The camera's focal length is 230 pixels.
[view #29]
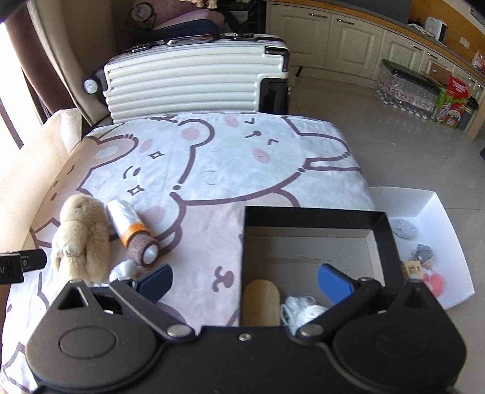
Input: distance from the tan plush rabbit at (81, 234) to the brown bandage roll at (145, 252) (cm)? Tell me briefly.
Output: approx 10.3 centimetres
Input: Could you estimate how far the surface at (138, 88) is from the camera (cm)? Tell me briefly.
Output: The surface at (138, 88) sits about 46.5 centimetres away.
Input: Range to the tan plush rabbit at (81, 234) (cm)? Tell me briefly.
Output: 25.3 centimetres.
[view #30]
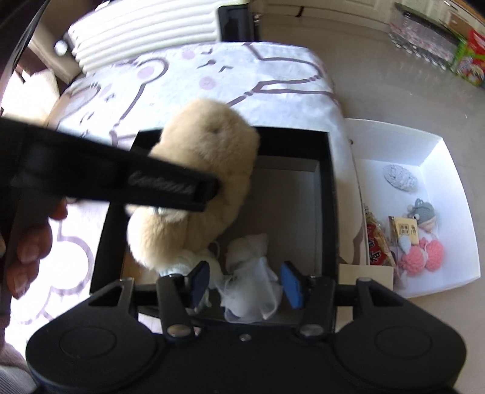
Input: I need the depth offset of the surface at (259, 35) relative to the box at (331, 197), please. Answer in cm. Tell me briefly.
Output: 24.7 centimetres more distance.
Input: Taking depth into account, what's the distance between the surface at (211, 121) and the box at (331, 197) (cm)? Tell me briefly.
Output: That's roughly 11.2 centimetres.
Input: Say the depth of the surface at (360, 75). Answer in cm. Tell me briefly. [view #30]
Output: Its depth is about 61.6 centimetres.
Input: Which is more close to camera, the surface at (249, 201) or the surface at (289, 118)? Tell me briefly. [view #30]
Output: The surface at (249, 201) is in front.
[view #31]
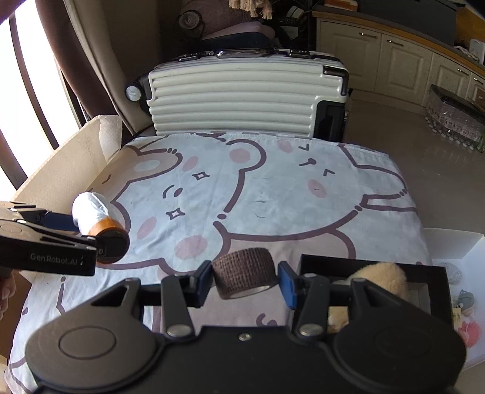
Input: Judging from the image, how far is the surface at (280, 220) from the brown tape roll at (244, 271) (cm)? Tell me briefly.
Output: I'd say 23.5 centimetres.
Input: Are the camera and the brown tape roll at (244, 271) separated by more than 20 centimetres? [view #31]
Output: no
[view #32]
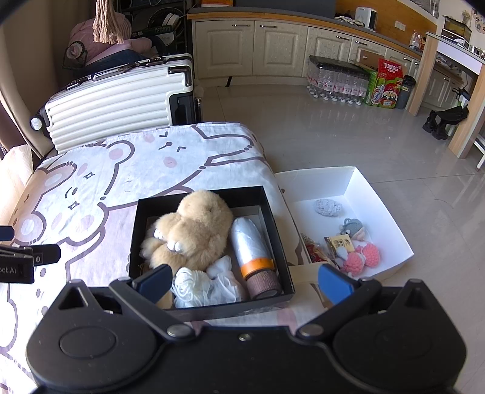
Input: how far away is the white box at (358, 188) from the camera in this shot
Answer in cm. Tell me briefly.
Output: It's roughly 59.8 centimetres from the lens.
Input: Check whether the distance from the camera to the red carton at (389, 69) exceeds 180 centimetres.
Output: no
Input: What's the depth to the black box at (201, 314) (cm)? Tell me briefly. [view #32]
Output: Around 24.5 centimetres.
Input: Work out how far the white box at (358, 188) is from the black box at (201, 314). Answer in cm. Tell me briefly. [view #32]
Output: Straight line: 54.9 centimetres.
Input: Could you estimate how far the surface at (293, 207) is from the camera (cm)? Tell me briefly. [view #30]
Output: It's about 24.0 centimetres away.
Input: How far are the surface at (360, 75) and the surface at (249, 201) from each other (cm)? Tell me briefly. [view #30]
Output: 71.2 centimetres or so.
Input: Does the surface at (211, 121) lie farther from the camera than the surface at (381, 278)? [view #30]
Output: no
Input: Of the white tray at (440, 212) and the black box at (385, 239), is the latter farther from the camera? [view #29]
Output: no
